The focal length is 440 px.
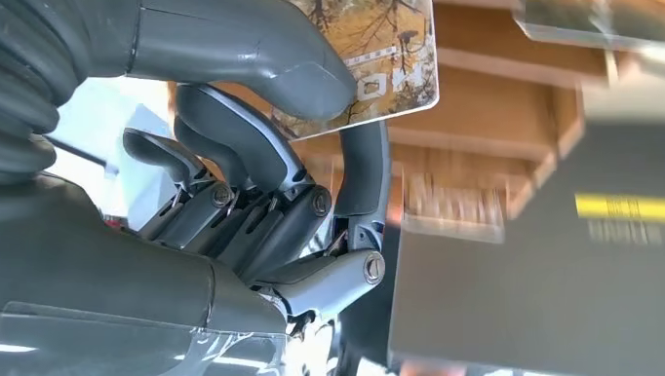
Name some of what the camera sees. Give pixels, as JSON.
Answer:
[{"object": "room key card", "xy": [367, 27]}]

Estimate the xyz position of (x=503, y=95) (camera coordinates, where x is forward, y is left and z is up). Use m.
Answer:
(0.280, -0.112, 0.060)

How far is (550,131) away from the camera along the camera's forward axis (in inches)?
10.56

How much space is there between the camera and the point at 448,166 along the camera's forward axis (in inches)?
11.38

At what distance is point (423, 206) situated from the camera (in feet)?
0.93

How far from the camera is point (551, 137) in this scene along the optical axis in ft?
0.88

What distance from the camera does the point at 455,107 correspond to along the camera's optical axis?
0.912 feet

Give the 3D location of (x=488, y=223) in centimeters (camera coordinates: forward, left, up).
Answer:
(27.8, -10.1, -2.3)

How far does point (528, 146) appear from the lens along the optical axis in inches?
10.56

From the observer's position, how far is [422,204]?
0.28 m

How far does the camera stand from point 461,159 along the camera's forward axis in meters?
0.29
